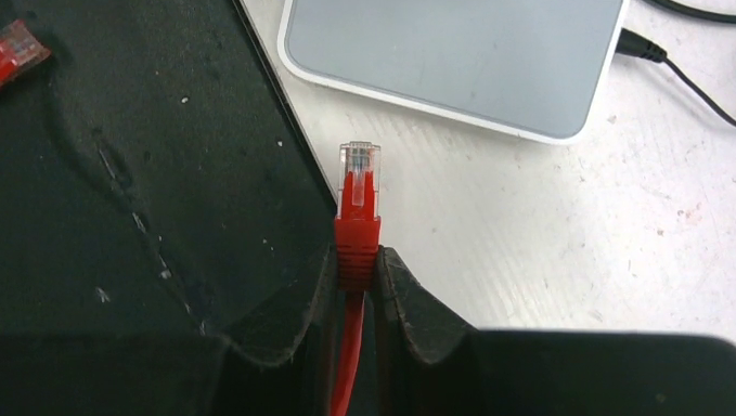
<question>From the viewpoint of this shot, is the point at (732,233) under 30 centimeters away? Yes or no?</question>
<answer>Yes</answer>
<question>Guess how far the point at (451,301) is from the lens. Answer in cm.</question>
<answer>Approximately 18.3 centimeters.</answer>
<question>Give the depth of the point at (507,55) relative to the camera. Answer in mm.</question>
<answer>Somewhere near 145 millimeters.</answer>
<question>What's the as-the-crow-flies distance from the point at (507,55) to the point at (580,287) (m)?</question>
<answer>Best guess: 0.099 meters.</answer>
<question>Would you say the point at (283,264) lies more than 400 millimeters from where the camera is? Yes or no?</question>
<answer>No</answer>
